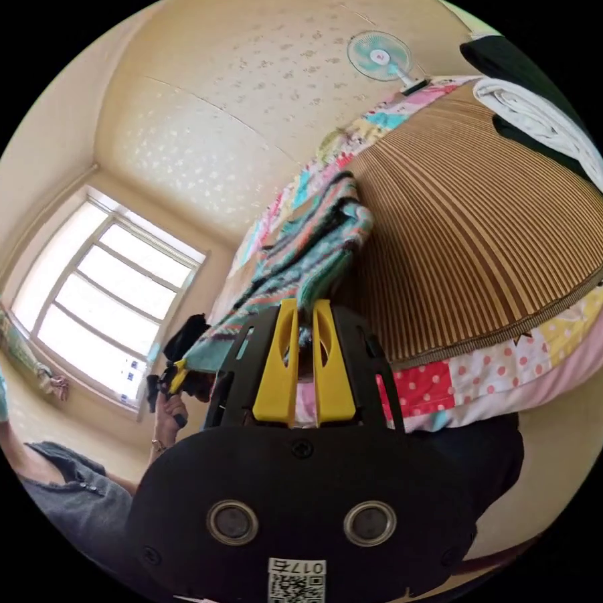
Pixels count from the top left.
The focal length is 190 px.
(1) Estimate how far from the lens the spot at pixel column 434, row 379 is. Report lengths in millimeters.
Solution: ~159 millimeters
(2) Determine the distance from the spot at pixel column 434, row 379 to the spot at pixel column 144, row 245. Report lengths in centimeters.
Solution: ~265.6 centimeters
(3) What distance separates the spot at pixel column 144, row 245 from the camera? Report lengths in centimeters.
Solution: ~171.4 centimeters
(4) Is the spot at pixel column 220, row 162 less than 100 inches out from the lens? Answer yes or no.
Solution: Yes
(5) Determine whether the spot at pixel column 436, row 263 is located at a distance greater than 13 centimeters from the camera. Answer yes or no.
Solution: Yes
